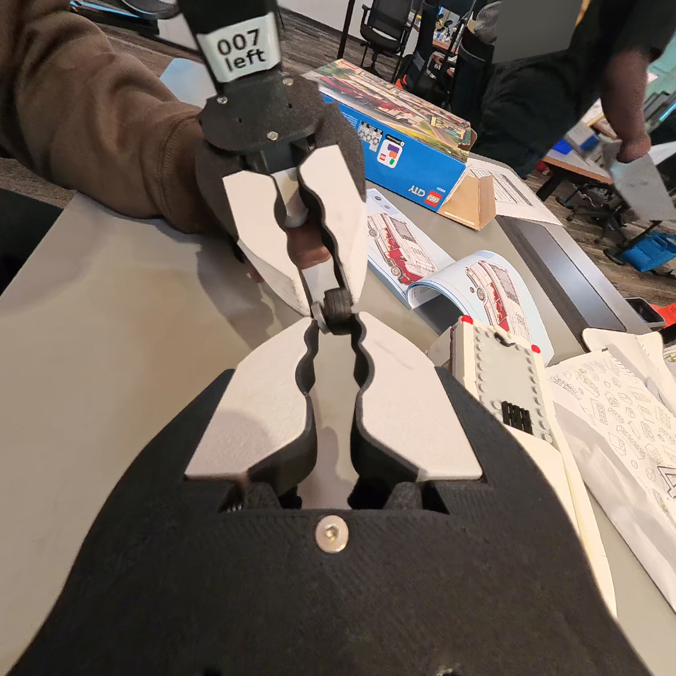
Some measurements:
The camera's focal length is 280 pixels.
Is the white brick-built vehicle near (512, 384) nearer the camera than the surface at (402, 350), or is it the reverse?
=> the surface at (402, 350)
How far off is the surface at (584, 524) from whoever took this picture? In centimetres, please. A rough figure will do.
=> 13 centimetres
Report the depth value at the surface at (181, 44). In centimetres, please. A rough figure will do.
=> 265 centimetres
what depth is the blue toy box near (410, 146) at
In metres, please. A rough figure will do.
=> 0.39 metres
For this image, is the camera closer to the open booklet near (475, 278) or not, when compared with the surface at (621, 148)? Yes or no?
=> yes
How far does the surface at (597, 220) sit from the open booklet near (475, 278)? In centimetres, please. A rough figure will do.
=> 461 centimetres
